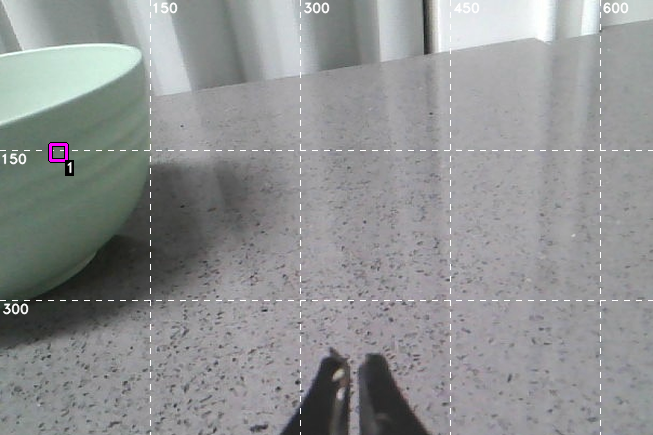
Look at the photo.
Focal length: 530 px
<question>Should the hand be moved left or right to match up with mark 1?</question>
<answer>Left</answer>
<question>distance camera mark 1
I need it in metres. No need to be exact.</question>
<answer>0.21 m</answer>
